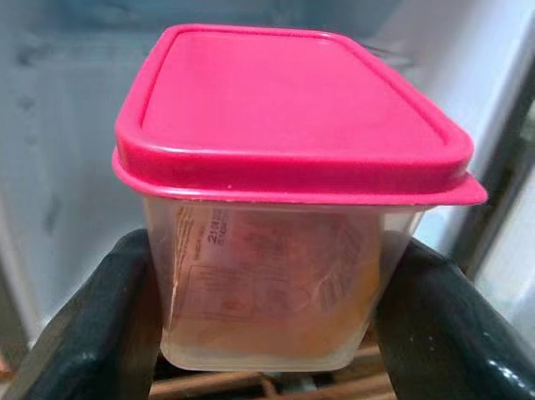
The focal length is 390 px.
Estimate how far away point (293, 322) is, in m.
0.09
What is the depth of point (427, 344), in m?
0.07
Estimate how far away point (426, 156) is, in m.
0.06
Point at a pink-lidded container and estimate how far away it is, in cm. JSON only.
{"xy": [285, 160], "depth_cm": 5.9}
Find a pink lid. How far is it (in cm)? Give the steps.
Position in the image: (237, 113)
Edge pixels: (122, 108), (454, 124)
Size in pixels = sqrt((454 - 122)**2 + (124 - 108)**2) = 332 px
Actual size ~ 6.3 cm
Distance = focal length * actual size / size in pixels = 390 * 6.3 / 332 = 7.4 cm
